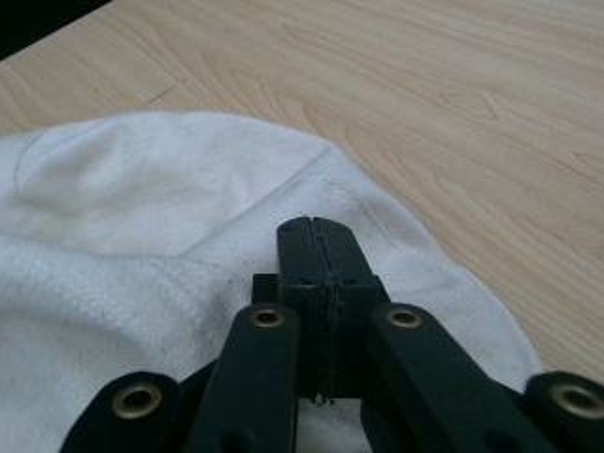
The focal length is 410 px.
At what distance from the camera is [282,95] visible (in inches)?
9.33

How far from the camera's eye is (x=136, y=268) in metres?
0.130

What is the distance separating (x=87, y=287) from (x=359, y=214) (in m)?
0.104

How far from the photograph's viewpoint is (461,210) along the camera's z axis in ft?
0.586

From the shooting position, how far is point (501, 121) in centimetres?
20.6

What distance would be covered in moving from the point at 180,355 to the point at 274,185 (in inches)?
3.75

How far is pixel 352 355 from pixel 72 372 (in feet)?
0.322

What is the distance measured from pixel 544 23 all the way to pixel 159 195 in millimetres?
241

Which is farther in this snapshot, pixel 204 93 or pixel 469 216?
pixel 204 93

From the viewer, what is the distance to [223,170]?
0.191 m

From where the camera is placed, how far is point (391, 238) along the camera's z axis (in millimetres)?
169

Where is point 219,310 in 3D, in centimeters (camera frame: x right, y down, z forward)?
(-2.5, 2.6, 12.5)

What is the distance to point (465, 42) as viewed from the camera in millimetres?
246

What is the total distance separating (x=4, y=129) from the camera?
0.812 ft

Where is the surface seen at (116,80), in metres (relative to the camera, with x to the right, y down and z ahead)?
(-0.124, -0.098, 0.265)

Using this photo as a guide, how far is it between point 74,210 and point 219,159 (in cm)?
7.4

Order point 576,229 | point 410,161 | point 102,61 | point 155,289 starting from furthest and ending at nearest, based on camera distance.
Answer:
1. point 102,61
2. point 410,161
3. point 576,229
4. point 155,289

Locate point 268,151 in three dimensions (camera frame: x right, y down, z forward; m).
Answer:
(-0.016, -0.035, 0.195)

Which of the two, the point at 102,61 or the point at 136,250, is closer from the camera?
the point at 136,250

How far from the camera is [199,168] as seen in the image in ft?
0.628

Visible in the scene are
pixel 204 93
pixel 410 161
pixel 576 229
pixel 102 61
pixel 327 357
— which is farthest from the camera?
pixel 102 61

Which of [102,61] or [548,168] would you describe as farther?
[102,61]

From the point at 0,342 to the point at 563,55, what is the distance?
29.7 centimetres
